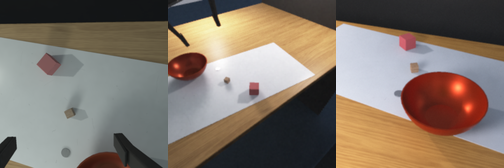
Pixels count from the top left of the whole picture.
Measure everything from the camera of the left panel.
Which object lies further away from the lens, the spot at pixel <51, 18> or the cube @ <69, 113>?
The spot at pixel <51, 18>
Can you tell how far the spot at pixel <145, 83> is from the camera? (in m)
About 0.386 metres
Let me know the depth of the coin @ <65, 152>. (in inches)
About 16.1 inches
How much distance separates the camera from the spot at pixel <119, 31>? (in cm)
About 39.7 centimetres
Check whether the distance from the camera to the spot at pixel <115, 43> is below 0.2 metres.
Nope
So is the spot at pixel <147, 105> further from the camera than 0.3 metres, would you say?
Yep
